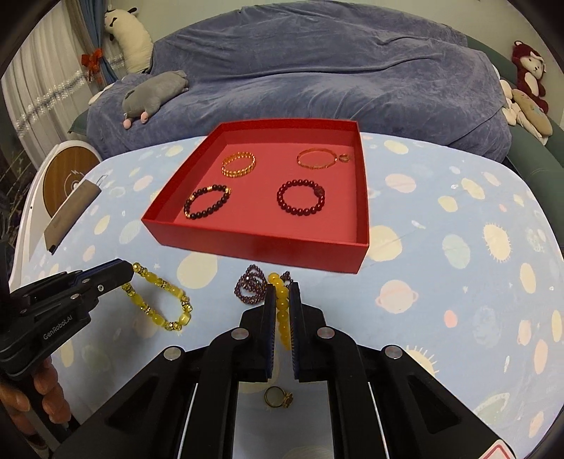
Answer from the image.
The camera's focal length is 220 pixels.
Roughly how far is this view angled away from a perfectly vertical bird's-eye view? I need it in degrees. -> 39°
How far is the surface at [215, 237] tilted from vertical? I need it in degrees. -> 1°
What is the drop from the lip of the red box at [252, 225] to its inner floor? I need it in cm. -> 4.9 cm
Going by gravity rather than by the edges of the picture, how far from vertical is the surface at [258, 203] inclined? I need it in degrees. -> 89°
